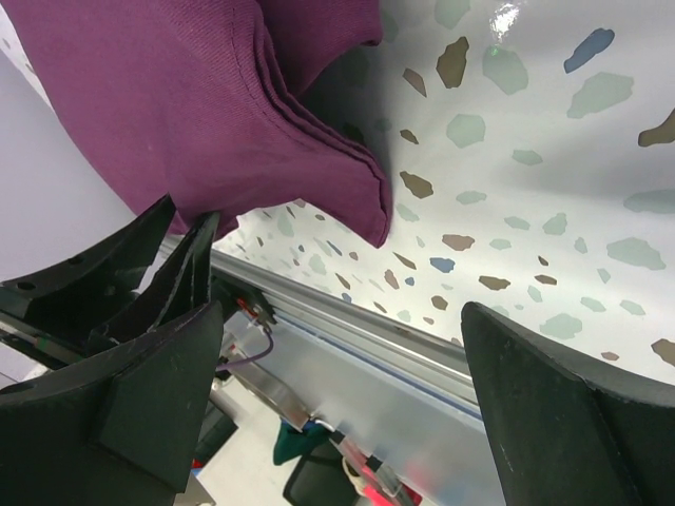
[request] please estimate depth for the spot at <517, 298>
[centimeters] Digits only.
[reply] 22.4
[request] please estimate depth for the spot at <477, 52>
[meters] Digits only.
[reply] 0.145
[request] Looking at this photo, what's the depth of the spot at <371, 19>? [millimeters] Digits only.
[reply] 125
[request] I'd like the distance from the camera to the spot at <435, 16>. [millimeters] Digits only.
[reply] 146
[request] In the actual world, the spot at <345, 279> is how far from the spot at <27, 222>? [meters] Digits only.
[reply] 0.609
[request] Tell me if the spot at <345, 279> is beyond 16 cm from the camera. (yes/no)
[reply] Yes.
